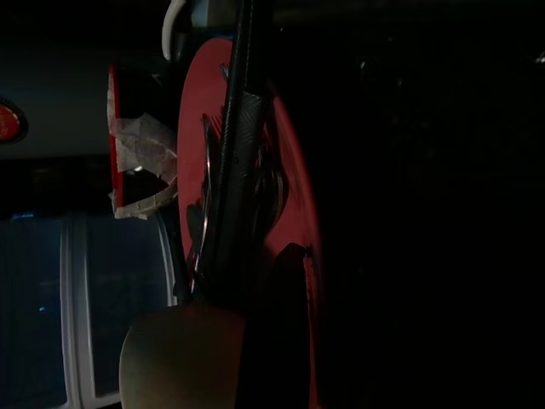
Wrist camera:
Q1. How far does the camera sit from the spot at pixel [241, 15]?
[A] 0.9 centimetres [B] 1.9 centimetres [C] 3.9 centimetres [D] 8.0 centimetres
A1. D

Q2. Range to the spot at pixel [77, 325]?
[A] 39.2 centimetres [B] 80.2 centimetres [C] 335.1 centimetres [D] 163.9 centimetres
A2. A

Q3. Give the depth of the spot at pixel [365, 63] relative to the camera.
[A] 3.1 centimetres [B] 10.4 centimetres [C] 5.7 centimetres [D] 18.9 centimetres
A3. B

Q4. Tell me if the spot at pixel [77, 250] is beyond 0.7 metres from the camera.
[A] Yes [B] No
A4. B

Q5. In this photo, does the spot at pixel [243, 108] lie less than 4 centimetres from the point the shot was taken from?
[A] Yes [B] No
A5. B

